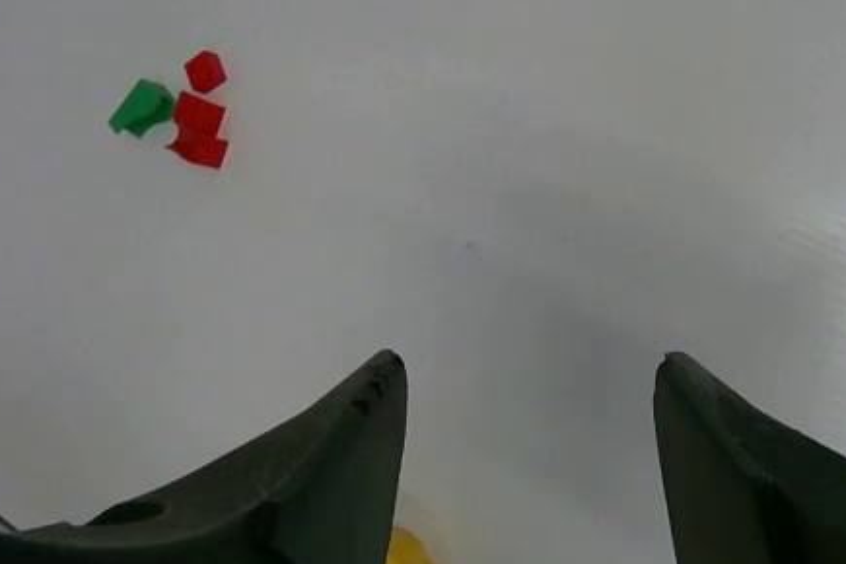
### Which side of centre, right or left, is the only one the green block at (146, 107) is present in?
left

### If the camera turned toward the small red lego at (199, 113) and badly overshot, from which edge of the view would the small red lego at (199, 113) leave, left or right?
right

